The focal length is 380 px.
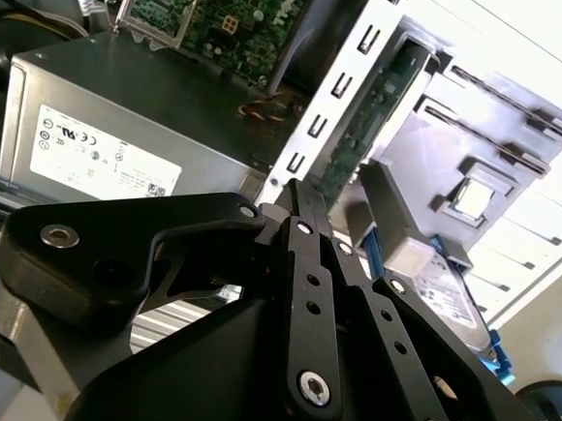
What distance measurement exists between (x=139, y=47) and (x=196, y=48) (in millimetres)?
50

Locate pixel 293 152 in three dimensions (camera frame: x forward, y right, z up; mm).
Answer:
(193, 6, 29)

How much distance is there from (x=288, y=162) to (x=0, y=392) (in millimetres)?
411

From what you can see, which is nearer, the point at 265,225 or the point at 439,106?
the point at 265,225

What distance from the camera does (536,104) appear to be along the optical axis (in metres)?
0.338

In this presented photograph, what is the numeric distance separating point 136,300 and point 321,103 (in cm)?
13.7

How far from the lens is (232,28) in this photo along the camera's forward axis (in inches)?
11.75

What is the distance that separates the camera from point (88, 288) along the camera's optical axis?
0.211 feet

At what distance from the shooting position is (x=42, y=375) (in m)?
0.065

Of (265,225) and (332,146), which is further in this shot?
(332,146)

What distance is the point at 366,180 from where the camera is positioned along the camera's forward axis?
376 millimetres

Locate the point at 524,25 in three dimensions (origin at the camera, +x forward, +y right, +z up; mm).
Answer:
(312, 201, 153)

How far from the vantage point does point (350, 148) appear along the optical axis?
0.315m

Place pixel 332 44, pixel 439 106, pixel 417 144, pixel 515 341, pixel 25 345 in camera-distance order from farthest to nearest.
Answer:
pixel 515 341 > pixel 417 144 > pixel 439 106 > pixel 332 44 > pixel 25 345

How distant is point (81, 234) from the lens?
0.245 feet

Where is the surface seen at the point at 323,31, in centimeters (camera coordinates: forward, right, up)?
(17.8, 2.0, 8.4)

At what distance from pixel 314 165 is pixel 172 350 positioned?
0.324 metres

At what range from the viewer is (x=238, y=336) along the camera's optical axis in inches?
2.93

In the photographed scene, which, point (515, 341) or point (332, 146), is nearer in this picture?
point (332, 146)

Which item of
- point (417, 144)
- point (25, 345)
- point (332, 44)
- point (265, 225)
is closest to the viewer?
point (25, 345)

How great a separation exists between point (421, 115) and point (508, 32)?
93mm

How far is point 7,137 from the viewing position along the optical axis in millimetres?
210
